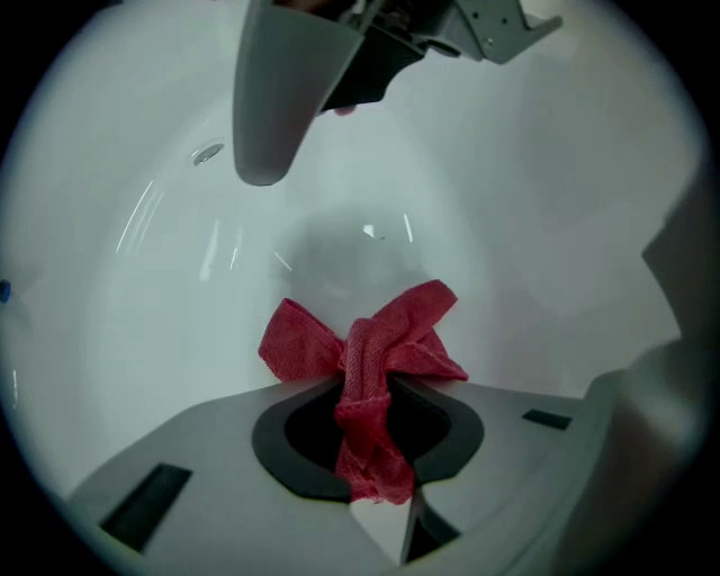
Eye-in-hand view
Q: Which is more close to camera, the red cloth near (367, 371) or the spot at pixel (482, 162)? Answer in JSON.
A: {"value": "red cloth near (367, 371)"}
Q: Which is more close to camera, the spot at pixel (367, 345) or the spot at pixel (244, 215)? Answer in JSON.
A: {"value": "spot at pixel (367, 345)"}
Q: Which is more close to camera, the spot at pixel (367, 431) or the spot at pixel (349, 160)? Answer in JSON.
A: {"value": "spot at pixel (367, 431)"}
Q: What's the depth to the spot at pixel (366, 207)? Measure in cm. Answer in JSON.
A: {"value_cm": 15.1}
